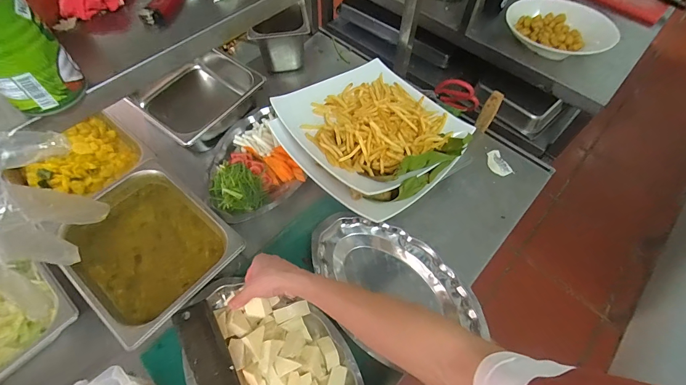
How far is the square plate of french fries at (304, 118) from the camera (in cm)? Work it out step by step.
Endpoints: (270, 99), (473, 131)
Real size ≈ 47.3 cm
Size in the image = sqrt((473 - 270)^2 + (131 - 99)^2) = 206 px
Focal length ≈ 350 px
Distance from the camera = focal length * real size / size in the image = 350 * 47.3 / 206 = 80.4 cm
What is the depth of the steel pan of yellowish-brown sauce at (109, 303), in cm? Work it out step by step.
Endpoints: (85, 302), (198, 198)
Real size ≈ 31.2 cm
Size in the image = sqrt((198 - 85)^2 + (302 - 198)^2) = 154 px
Distance from the camera = focal length * real size / size in the image = 350 * 31.2 / 154 = 70.9 cm
